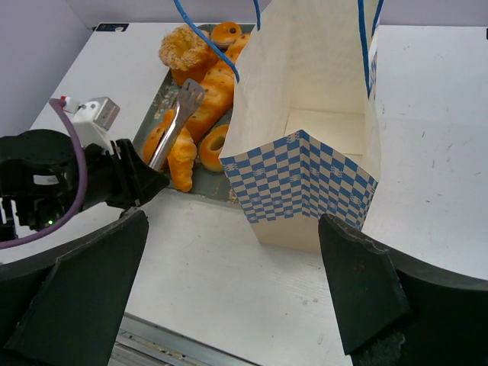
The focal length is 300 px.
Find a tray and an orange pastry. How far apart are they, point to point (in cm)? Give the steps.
Tray: pixel (210, 184), depth ≈ 56.3 cm
Orange pastry: pixel (185, 52), depth ≈ 61.6 cm
Difference across the image ≈ 28.0 cm
Depth difference = 61.6 - 56.3 = 5.3 cm
Distance = √(difference across the image² + depth difference²) = √(28.0² + 5.3²) = 28.5 cm
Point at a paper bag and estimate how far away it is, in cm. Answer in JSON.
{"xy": [300, 154], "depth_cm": 27.8}
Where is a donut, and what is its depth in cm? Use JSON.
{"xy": [210, 146], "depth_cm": 55.5}
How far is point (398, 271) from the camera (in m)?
0.079
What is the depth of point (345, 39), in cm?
38.6
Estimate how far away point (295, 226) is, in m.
0.424
